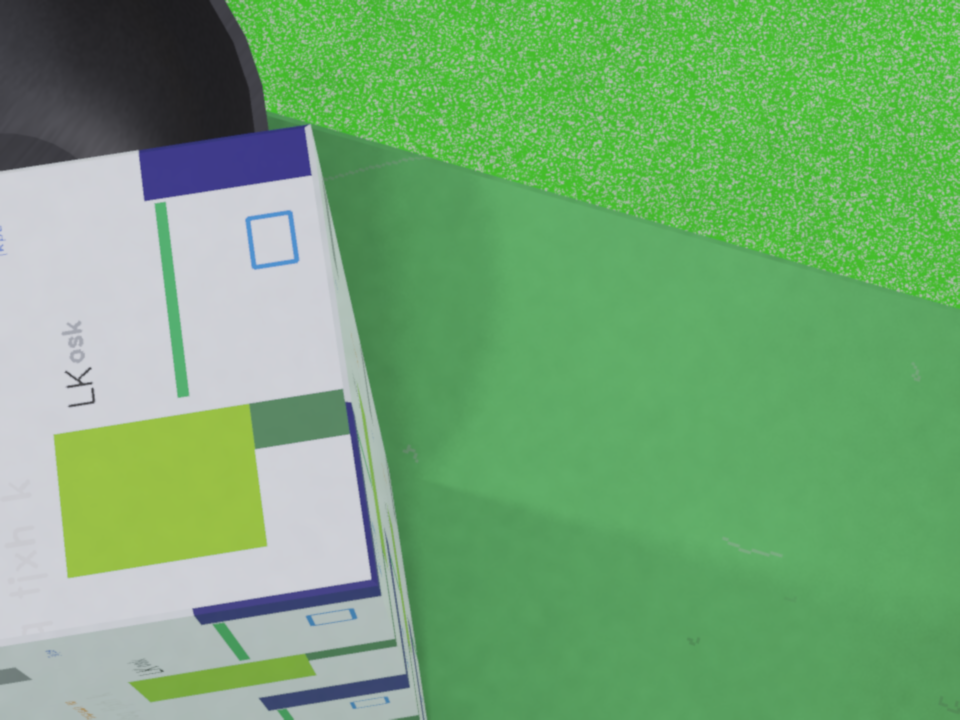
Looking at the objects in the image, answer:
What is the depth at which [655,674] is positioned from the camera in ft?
1.458

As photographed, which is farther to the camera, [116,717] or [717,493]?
[717,493]

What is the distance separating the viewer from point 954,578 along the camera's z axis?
0.450m

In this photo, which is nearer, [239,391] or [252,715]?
[239,391]

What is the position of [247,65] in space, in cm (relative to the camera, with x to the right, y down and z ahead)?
(-5.0, -6.3, 43.5)

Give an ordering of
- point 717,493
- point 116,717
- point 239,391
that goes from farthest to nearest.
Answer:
1. point 717,493
2. point 116,717
3. point 239,391

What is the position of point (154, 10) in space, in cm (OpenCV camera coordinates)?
(-7.4, -7.9, 46.1)

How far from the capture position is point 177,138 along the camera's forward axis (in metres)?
0.469

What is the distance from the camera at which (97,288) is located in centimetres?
27.5

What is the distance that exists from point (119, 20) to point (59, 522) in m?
0.229

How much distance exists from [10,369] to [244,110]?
17.8 centimetres

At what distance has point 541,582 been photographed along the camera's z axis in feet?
1.481

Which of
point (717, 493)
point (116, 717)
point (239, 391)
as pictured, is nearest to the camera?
point (239, 391)

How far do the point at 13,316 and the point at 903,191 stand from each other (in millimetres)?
1130

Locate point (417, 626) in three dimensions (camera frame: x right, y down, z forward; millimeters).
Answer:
(-14, 59, 449)

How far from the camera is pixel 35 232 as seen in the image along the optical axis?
278 mm

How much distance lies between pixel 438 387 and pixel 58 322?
19.8 centimetres

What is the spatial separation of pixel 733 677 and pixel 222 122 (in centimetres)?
16.7

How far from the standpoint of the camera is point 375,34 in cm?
138.8

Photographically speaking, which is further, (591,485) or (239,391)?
(591,485)

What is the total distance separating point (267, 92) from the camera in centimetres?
137.5

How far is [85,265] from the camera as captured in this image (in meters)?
0.276

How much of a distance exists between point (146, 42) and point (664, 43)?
947mm
